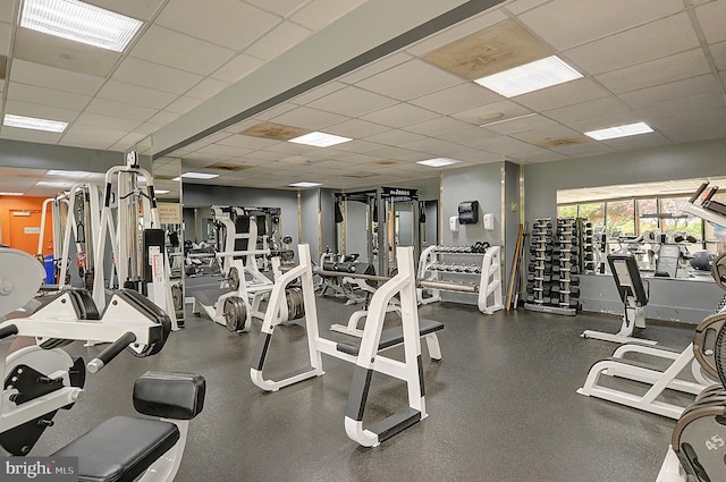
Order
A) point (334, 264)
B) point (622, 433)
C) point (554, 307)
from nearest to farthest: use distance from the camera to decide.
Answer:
point (622, 433)
point (554, 307)
point (334, 264)

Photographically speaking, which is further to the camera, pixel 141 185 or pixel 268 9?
pixel 141 185

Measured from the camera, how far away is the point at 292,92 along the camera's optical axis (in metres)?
3.36

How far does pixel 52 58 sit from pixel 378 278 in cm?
318

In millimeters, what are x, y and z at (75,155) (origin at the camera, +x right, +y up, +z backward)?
(-4386, 1298, -6016)

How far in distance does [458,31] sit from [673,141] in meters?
4.67

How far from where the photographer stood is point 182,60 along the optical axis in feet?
10.6

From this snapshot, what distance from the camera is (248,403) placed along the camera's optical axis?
308 cm

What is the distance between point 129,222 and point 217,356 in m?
1.79

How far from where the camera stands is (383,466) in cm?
222

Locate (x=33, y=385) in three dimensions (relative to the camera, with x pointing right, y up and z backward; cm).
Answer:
(-188, -82, -225)

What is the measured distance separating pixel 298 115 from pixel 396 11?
1.81m

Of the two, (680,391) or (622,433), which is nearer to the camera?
(622,433)

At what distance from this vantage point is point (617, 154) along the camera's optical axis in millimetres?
6109

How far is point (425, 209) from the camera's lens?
944cm

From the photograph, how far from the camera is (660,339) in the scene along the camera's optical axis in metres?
4.65

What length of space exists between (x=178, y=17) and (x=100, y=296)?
11.9ft

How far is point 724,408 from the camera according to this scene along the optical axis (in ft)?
5.61

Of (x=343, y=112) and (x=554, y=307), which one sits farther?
(x=554, y=307)

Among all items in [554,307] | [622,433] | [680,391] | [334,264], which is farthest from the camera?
[334,264]

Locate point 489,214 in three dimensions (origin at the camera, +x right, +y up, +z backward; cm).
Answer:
(223, 46, -696)

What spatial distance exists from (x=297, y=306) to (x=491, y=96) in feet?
10.9

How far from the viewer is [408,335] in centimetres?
282
